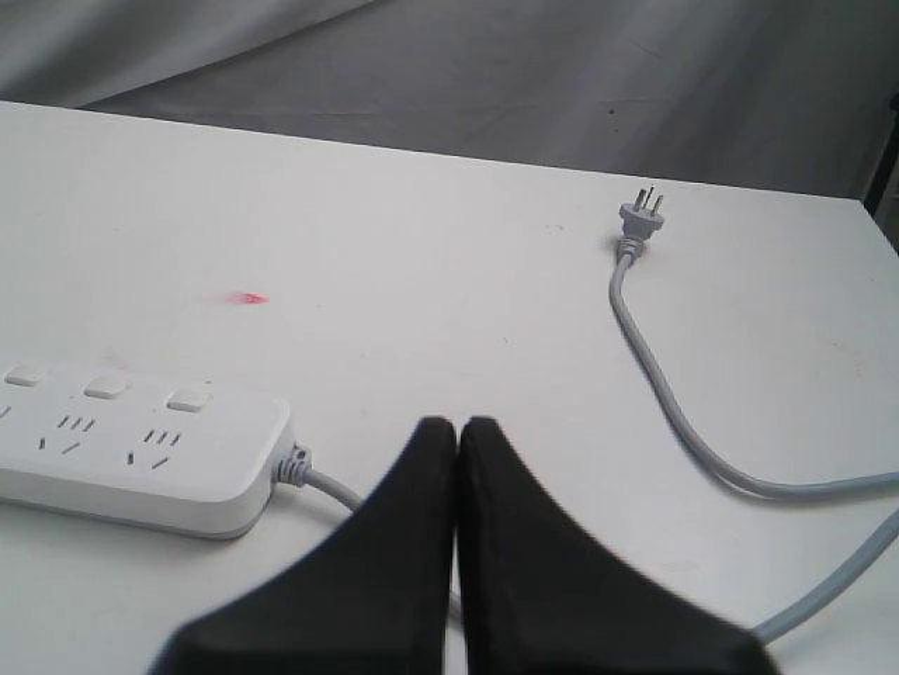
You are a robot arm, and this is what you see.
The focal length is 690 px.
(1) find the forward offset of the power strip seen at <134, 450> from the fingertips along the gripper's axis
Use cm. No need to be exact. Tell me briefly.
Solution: Looks like 16 centimetres.
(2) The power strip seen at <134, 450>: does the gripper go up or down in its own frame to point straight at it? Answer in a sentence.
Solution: Shift down.
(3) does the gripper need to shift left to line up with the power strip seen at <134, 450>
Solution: Yes.
